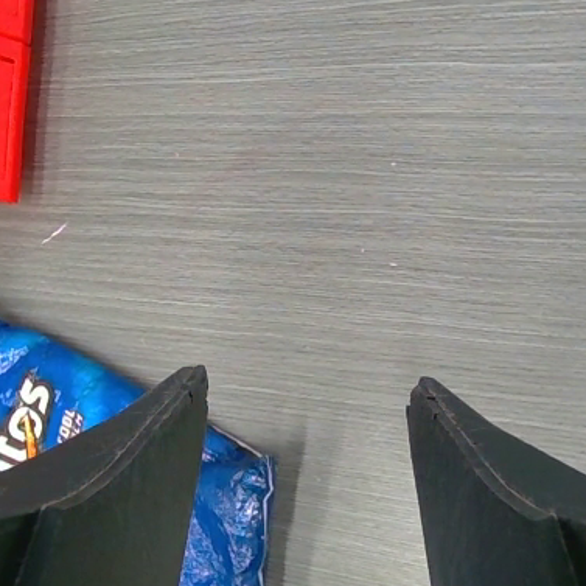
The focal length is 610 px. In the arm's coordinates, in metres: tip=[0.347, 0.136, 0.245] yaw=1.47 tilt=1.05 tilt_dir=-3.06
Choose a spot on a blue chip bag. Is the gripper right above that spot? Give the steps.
Blue chip bag: at (5, 395)
Where the gripper would land: (425, 397)
Gap right in the image ≈ -0.284 m
Gap up in the image ≈ -0.001 m
Image right, in the arm's axes = (cos(yaw), sin(yaw)) = (cos(1.47), sin(1.47)) = (0.101, 0.995)
Image up, in the arm's axes = (-sin(yaw), cos(yaw)) = (-0.995, 0.101)
Move = gap right × image right + gap up × image up = -0.284 × (0.101, 0.995) + (-0.001) × (-0.995, 0.101) = (-0.028, -0.283) m
Target = tip + move = (0.347, 0.136) + (-0.028, -0.283) = (0.319, -0.147) m
Distance to move = √((-0.028)² + (-0.283)²) = 0.284 m
Lined up (within 0.02 m)? 0.284 ≥ 0.02, so no
